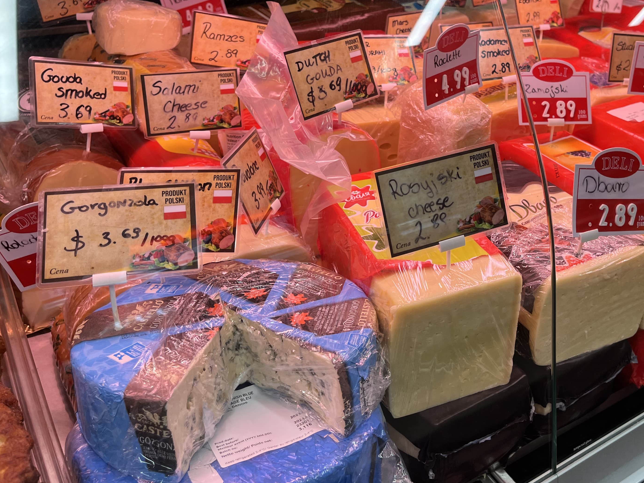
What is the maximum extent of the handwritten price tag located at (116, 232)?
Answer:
about 101mm
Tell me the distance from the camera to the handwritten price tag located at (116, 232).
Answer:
about 619mm
